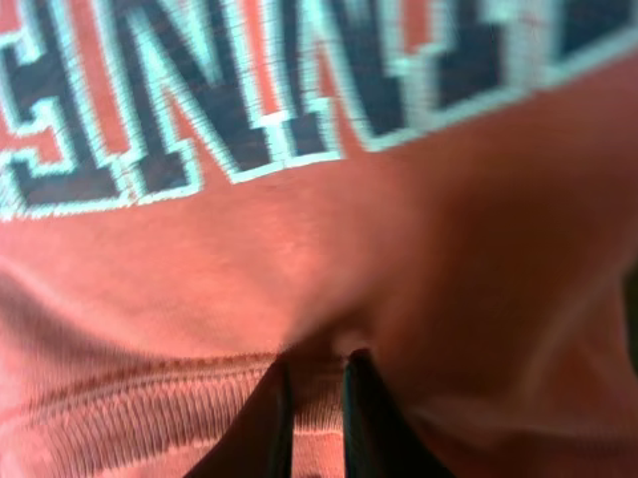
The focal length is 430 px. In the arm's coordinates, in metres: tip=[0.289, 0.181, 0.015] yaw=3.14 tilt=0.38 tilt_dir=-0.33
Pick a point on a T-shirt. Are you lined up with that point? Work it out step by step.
T-shirt: pixel (246, 181)
Spot straight below the gripper: (321, 382)
Gap right in the picture ≈ -0.020 m
Gap up in the picture ≈ 0.044 m
Picture right, in the arm's axes = (cos(yaw), sin(yaw)) = (cos(3.14), sin(3.14)) = (-1.000, 0.002)
Picture up, in the arm's axes = (-sin(yaw), cos(yaw)) = (-0.002, -1.000)
Move = gap right · picture right + gap up · picture up = -0.020 · (-1.000, 0.002) + 0.044 · (-0.002, -1.000) = (0.020, -0.044) m
New position = tip + move = (0.289, 0.181) + (0.020, -0.044) = (0.309, 0.137) m
Distance to move = √(0.020² + (-0.044)²) = 0.048 m
Lined up (within 0.02 m)? 0.048 ≥ 0.02, so no
